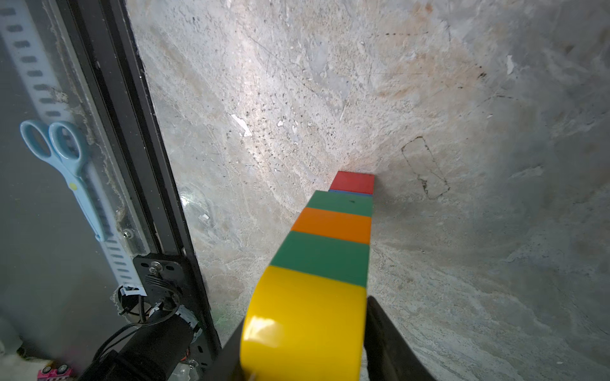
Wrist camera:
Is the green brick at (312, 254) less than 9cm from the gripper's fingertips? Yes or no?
yes
